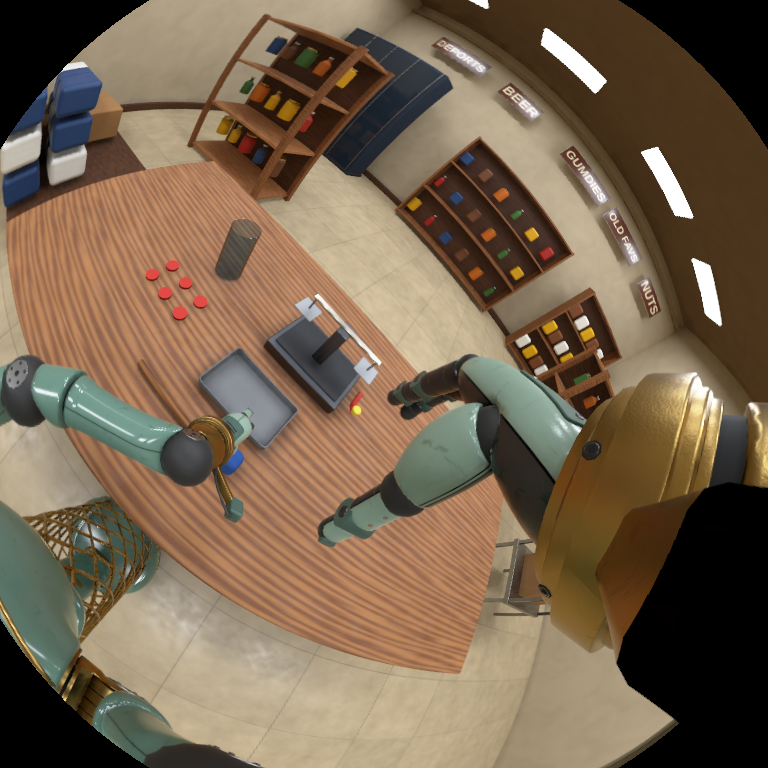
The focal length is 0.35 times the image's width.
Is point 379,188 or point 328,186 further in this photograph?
point 379,188

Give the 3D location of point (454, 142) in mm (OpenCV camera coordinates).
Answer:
(1350, -4623, 3611)

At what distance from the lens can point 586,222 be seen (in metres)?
3.518

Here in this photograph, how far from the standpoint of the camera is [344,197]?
3.319 m

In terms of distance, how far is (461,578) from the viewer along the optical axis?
78.0 cm

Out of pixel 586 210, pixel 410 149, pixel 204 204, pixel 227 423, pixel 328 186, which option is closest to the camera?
pixel 227 423

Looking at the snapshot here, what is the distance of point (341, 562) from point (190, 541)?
357mm

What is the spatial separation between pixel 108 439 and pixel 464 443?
0.284 m

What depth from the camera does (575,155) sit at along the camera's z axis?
269.3 cm

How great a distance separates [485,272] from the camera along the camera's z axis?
4.695 m

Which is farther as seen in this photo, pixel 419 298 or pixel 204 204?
pixel 419 298

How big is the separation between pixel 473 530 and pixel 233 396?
972 mm

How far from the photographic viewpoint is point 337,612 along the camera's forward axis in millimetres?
482

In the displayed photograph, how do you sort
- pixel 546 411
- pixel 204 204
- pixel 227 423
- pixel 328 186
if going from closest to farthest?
pixel 546 411, pixel 227 423, pixel 204 204, pixel 328 186

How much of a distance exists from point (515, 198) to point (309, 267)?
15.463 feet

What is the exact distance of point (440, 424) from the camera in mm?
81

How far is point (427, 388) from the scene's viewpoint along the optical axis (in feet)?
0.467

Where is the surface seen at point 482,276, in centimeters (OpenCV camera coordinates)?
(191.9, -209.4, 476.5)

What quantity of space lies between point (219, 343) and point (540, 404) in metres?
0.704

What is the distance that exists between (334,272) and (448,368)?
250.3 centimetres

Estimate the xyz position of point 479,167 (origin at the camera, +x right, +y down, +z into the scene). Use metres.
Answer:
(1.695, -3.842, 3.525)

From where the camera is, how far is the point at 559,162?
3060mm

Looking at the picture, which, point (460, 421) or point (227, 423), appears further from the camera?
point (227, 423)
